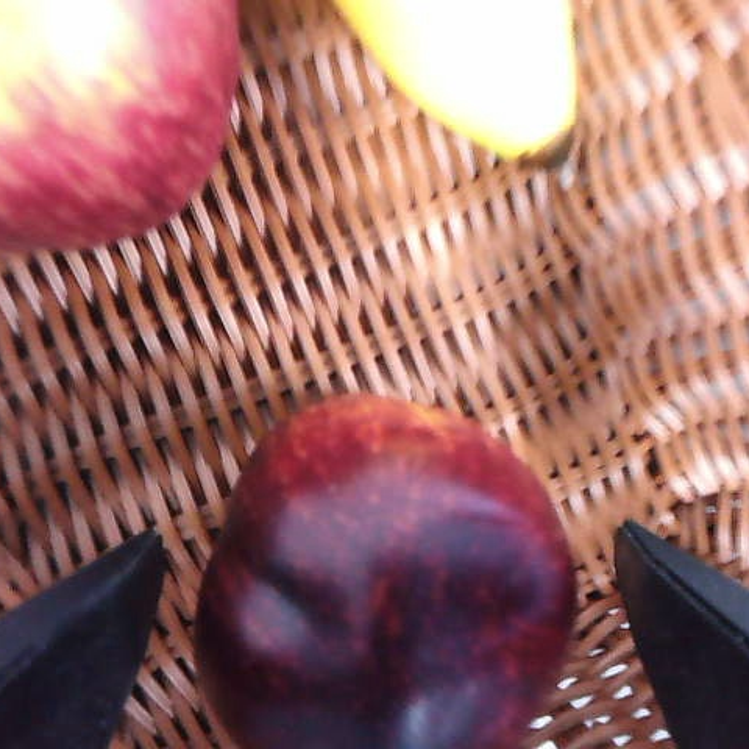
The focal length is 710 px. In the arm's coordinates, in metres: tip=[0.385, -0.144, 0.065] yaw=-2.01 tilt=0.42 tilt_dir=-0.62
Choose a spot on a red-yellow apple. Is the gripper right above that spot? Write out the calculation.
Red-yellow apple: at (39, 110)
Going straight down, the gripper lands at: (398, 545)
Offset right in the image ~ -0.047 m
Offset up in the image ~ 0.060 m
Image right, in the arm's axes = (cos(yaw), sin(yaw)) = (cos(-2.01), sin(-2.01)) = (-0.425, -0.905)
Image up, in the arm's axes = (-sin(yaw), cos(yaw)) = (0.905, -0.425)
Move = offset right * image right + offset up * image up = -0.047 * (-0.425, -0.905) + 0.060 * (0.905, -0.425) = (0.074, 0.017) m
Target = tip + move = (0.385, -0.144) + (0.074, 0.017) = (0.459, -0.127) m
Length of the move = sqrt(0.074**2 + 0.017**2) = 0.076 m
Lined up (within 0.02 m)? 0.076 >= 0.02, so no
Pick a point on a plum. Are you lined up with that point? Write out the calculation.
Plum: at (389, 579)
Going straight down, the gripper lands at: (398, 545)
Offset right in the image ~ -0.004 m
Offset up in the image ~ 0.001 m
Image right, in the arm's axes = (cos(yaw), sin(yaw)) = (cos(-2.01), sin(-2.01)) = (-0.425, -0.905)
Image up, in the arm's axes = (-sin(yaw), cos(yaw)) = (0.905, -0.425)
Move = offset right * image right + offset up * image up = -0.004 * (-0.425, -0.905) + 0.001 * (0.905, -0.425) = (0.003, 0.003) m
Target = tip + move = (0.385, -0.144) + (0.003, 0.003) = (0.388, -0.141) m
Length of the move = sqrt(0.003**2 + 0.003**2) = 0.004 m
Lined up (within 0.02 m)? 0.004 < 0.02, so yes
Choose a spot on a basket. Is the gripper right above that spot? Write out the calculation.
Basket: at (428, 281)
Going straight down, the gripper lands at: (398, 545)
Offset right in the image ~ 0.009 m
Offset up in the image ~ 0.052 m
Image right, in the arm's axes = (cos(yaw), sin(yaw)) = (cos(-2.01), sin(-2.01)) = (-0.425, -0.905)
Image up, in the arm's axes = (-sin(yaw), cos(yaw)) = (0.905, -0.425)
Move = offset right * image right + offset up * image up = 0.009 * (-0.425, -0.905) + 0.052 * (0.905, -0.425) = (0.043, -0.030) m
Target = tip + move = (0.385, -0.144) + (0.043, -0.030) = (0.428, -0.174) m
Length of the move = sqrt(0.043**2 + (-0.030)**2) = 0.052 m
Lined up (within 0.02 m)? 0.052 >= 0.02, so no
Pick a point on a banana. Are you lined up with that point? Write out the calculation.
Banana: at (482, 64)
Going straight down, the gripper lands at: (398, 545)
Offset right in the image ~ 0.014 m
Offset up in the image ~ 0.083 m
Image right, in the arm's axes = (cos(yaw), sin(yaw)) = (cos(-2.01), sin(-2.01)) = (-0.425, -0.905)
Image up, in the arm's axes = (-sin(yaw), cos(yaw)) = (0.905, -0.425)
Move = offset right * image right + offset up * image up = 0.014 * (-0.425, -0.905) + 0.083 * (0.905, -0.425) = (0.069, -0.048) m
Target = tip + move = (0.385, -0.144) + (0.069, -0.048) = (0.454, -0.192) m
Length of the move = sqrt(0.069**2 + (-0.048)**2) = 0.084 m
Lined up (within 0.02 m)? 0.084 >= 0.02, so no
